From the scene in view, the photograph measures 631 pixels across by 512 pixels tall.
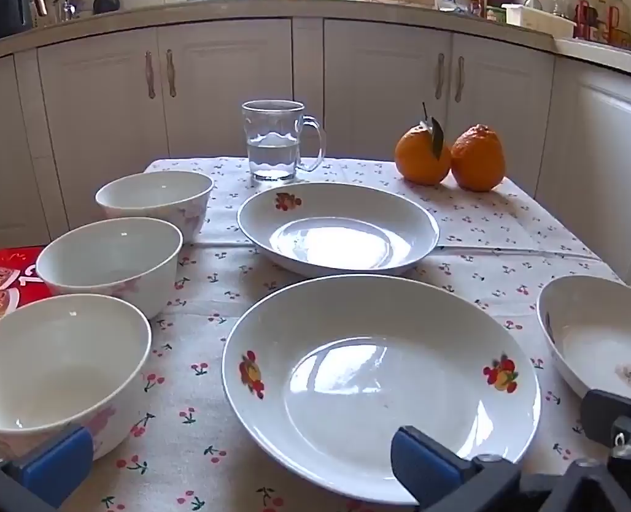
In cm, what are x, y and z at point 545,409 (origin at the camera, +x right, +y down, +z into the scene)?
(15.2, 9.2, 25.6)

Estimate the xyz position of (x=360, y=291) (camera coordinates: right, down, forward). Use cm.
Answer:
(3.1, 2.4, 31.3)

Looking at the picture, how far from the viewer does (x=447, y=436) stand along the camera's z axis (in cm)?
23.1

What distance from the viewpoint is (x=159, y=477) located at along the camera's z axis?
0.643 feet

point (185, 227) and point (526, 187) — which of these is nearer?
point (185, 227)

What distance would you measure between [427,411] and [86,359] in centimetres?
20.3

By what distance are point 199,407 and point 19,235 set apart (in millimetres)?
1446

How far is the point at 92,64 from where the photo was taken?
1119 mm

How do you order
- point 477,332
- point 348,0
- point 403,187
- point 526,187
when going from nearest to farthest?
point 477,332 → point 403,187 → point 348,0 → point 526,187

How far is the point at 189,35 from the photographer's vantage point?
112.9 centimetres

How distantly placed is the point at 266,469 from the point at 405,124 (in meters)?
1.26

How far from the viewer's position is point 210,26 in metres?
1.13

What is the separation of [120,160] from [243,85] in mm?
432

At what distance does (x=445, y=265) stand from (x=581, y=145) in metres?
1.08

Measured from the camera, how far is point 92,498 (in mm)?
178

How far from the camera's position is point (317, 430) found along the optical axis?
0.749 feet

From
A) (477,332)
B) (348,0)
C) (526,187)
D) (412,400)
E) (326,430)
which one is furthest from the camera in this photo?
(526,187)

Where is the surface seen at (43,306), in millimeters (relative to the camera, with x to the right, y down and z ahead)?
(-159, 26, 234)

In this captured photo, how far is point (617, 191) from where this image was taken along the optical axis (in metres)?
1.03

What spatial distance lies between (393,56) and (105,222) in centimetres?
111.5

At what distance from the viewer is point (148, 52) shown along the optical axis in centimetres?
113.3

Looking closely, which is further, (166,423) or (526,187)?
(526,187)

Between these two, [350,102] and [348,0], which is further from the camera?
[350,102]
